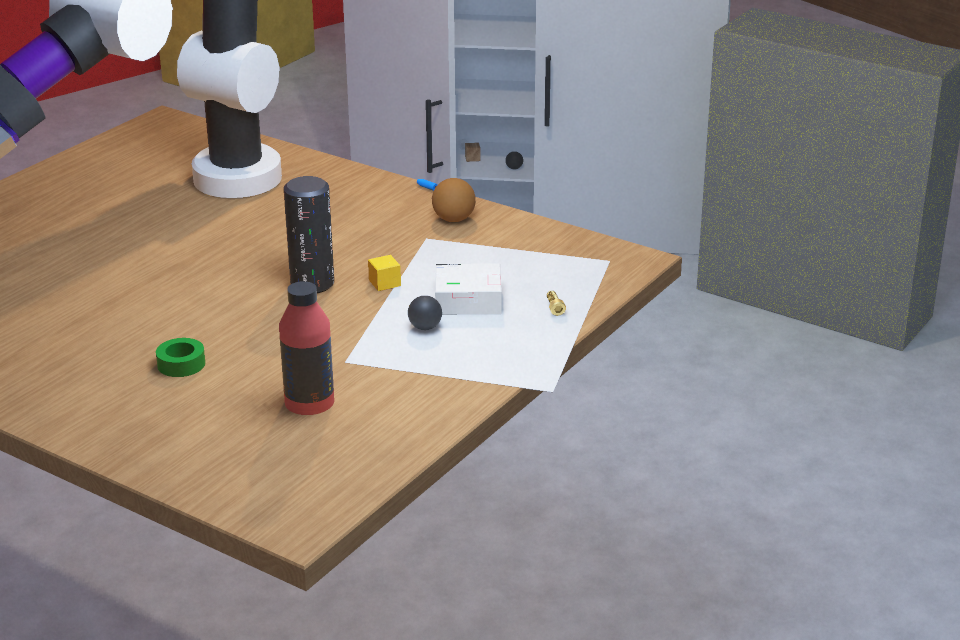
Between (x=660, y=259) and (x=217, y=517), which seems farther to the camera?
(x=660, y=259)

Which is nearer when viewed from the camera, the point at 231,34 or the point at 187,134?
the point at 231,34

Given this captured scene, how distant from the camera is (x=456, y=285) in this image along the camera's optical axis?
1.911m

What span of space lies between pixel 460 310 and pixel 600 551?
92.7cm

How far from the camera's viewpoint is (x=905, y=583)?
2.644 metres

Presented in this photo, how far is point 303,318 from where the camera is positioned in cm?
168.4

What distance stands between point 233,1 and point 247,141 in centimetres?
19.0

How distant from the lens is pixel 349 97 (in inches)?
139.08

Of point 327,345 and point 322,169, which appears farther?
point 322,169

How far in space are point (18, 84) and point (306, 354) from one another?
425 mm

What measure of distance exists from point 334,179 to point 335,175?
13 millimetres

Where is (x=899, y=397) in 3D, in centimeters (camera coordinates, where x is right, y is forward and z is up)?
(79.7, 312.1, -14.7)

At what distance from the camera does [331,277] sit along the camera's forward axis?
77.27 inches

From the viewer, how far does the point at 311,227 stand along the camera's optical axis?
1912mm

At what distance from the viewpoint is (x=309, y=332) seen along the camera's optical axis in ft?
5.532

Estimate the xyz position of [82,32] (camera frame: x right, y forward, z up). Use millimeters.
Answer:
(-428, 1769, 310)

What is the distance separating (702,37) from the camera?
3.372 metres
